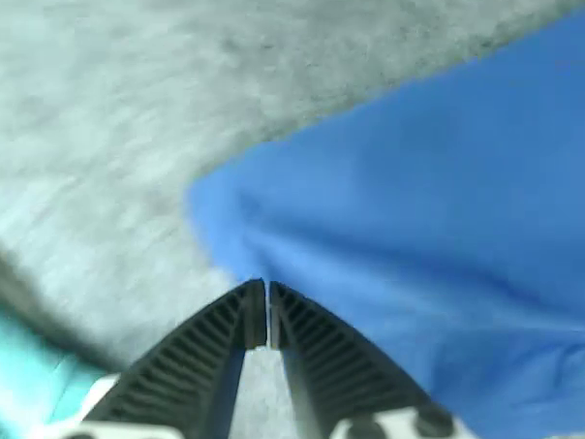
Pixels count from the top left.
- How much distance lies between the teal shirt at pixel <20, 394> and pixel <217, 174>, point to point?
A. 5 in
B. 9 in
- A.
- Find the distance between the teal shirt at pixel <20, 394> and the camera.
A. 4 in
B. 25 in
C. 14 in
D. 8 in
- D.
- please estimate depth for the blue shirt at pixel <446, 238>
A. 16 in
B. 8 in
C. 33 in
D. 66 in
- B.
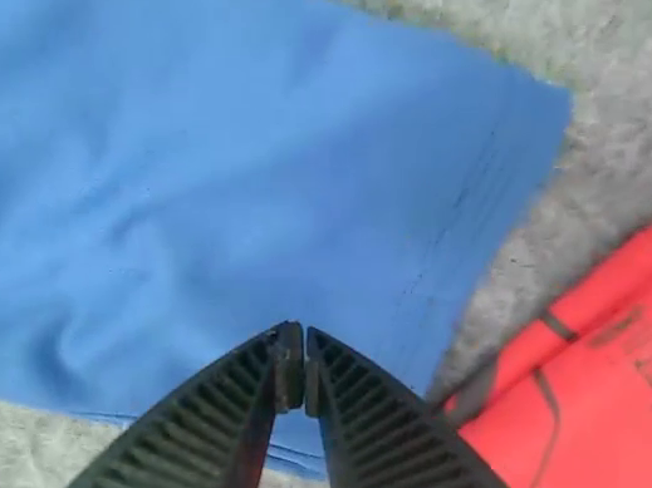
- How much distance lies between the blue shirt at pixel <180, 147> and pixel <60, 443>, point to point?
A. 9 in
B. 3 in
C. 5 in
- C.
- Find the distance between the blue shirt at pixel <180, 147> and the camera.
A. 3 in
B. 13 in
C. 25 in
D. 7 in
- D.
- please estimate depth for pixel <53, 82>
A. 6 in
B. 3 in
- A.
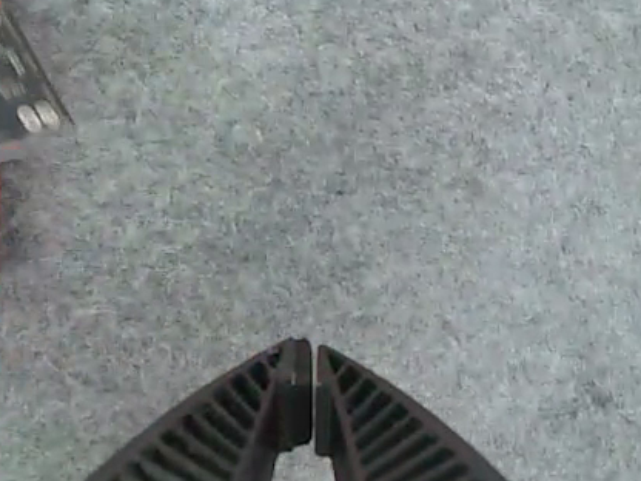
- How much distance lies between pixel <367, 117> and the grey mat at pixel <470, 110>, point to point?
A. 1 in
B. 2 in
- B.
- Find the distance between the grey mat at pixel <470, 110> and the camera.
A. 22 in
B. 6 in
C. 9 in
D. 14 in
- D.
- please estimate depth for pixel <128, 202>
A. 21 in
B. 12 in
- B.
